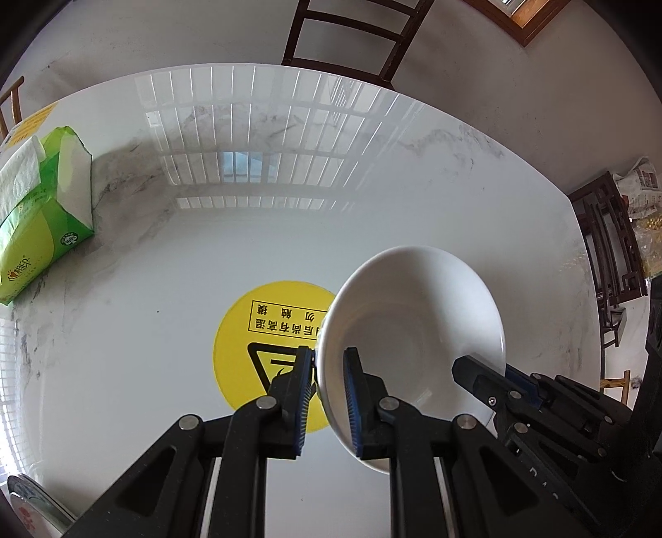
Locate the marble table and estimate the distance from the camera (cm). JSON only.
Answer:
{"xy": [289, 215], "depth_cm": 17.3}

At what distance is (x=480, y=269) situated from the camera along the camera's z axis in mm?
213

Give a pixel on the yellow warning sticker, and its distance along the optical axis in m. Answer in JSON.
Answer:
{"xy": [264, 331], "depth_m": 0.150}

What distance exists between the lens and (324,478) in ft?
0.44

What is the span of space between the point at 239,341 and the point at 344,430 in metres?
0.08

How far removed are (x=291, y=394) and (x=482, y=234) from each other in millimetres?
246

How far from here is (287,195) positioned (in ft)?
0.58

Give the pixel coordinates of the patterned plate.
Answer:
(28, 509)

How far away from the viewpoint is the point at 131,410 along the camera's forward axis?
4.40 inches

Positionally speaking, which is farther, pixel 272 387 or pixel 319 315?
pixel 319 315

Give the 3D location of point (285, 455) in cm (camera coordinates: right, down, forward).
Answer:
(-1.3, 5.2, 6.5)

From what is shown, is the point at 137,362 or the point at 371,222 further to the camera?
the point at 371,222

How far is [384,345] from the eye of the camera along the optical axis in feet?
0.52

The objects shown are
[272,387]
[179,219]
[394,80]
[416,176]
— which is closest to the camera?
[272,387]

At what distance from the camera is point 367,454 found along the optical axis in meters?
0.06

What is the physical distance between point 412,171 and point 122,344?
280mm

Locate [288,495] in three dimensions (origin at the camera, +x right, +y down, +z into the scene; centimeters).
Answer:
(-2.5, 13.9, 12.4)

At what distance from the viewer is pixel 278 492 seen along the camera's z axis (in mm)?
123

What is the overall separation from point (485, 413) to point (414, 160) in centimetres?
23.2

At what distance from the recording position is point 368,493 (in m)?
0.14
